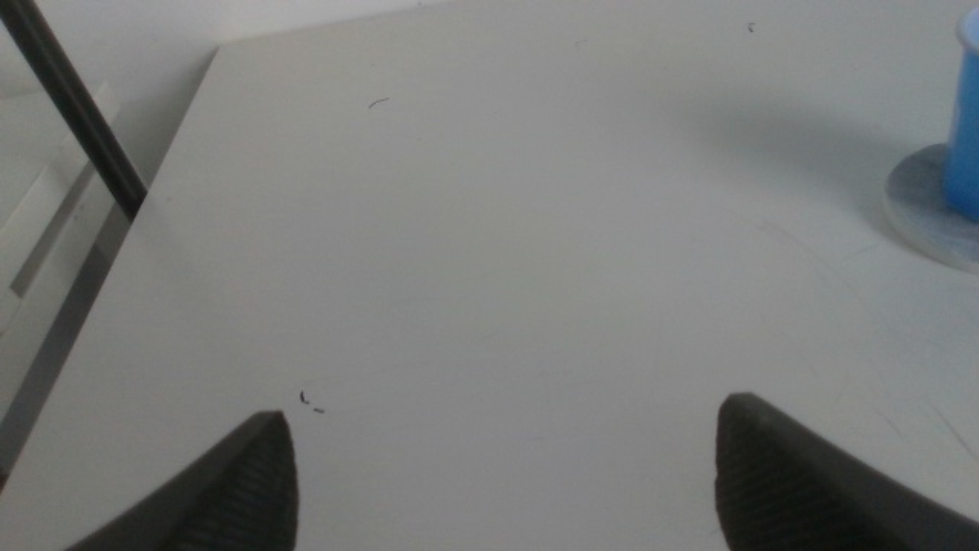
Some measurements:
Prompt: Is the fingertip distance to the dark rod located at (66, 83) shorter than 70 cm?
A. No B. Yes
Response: B.

